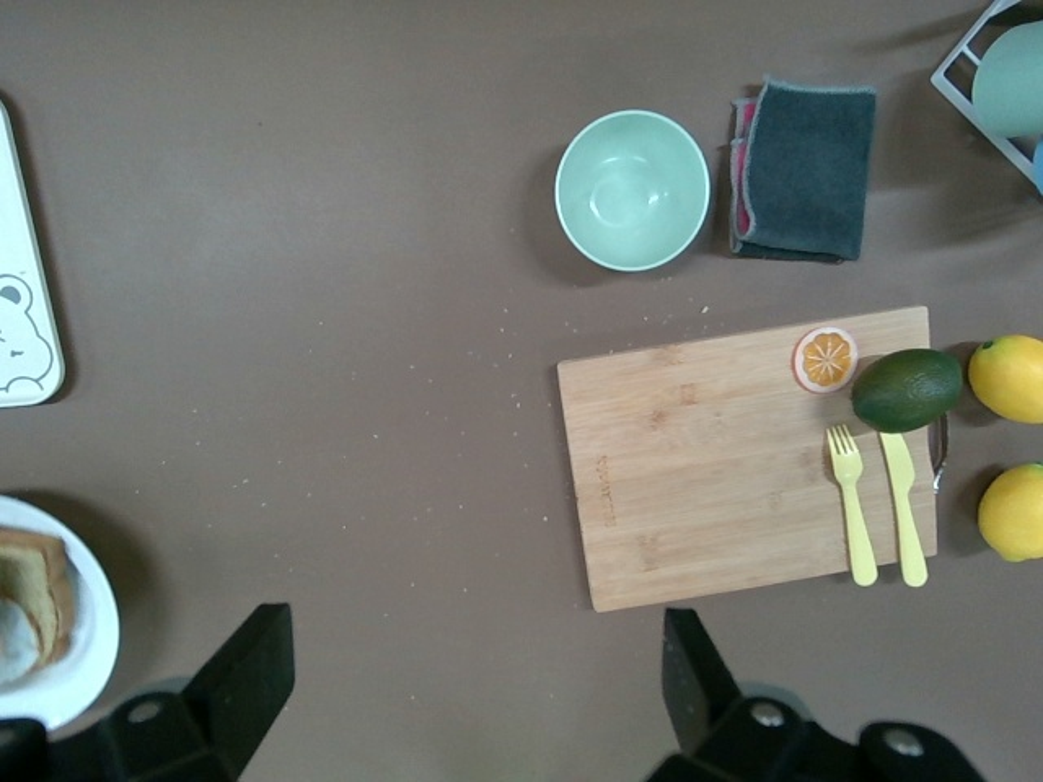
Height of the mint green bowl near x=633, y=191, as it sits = 1.9 in
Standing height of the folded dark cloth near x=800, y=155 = 1.7 in
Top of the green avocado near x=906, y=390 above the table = 3.1 in
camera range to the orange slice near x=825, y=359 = 21.4 in
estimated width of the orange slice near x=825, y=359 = 2.1 in
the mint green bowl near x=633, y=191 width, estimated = 4.7 in
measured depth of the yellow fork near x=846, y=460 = 21.8 in
